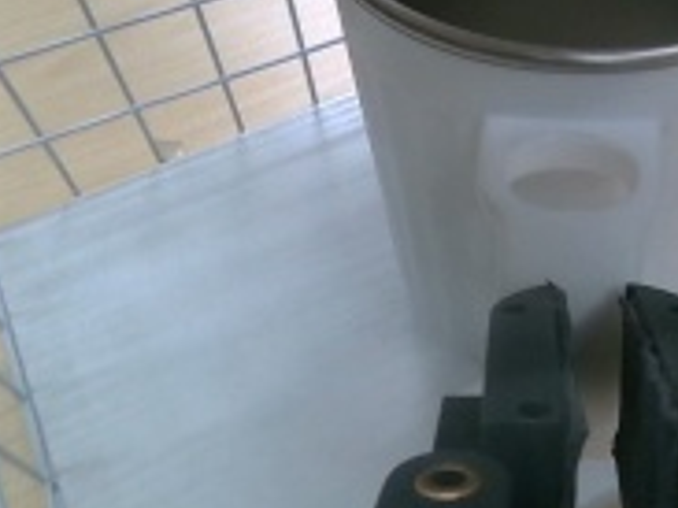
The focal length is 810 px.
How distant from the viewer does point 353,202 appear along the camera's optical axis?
23.9 centimetres

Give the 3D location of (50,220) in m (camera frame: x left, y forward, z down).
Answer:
(0.080, 0.252, -0.009)

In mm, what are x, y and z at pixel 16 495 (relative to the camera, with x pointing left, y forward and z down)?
(78, 216, 60)

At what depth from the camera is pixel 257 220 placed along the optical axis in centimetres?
24.0

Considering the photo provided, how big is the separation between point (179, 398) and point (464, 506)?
0.497 feet

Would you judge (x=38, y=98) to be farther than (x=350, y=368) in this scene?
Yes

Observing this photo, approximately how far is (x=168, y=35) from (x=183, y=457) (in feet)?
0.579

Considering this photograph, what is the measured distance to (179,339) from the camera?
0.219m

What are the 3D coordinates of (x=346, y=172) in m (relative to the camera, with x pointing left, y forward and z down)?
(-0.003, 0.246, -0.024)

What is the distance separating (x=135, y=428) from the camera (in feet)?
0.675

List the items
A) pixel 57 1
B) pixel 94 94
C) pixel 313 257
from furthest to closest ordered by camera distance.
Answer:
pixel 57 1 > pixel 94 94 > pixel 313 257

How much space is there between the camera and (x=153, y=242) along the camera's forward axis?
0.791 feet

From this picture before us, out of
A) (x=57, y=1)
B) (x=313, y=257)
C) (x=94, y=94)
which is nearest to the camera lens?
(x=313, y=257)

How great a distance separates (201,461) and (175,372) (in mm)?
26

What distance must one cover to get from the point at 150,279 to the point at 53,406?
0.040 m

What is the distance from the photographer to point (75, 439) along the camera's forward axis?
0.207 metres

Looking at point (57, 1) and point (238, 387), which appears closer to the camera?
point (238, 387)

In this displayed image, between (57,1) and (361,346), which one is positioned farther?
(57,1)

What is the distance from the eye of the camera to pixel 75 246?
244 millimetres

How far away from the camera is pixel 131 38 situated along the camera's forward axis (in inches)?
12.57

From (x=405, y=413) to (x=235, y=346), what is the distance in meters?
0.049

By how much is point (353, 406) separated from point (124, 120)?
0.468 ft

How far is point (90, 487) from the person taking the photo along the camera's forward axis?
0.198 metres
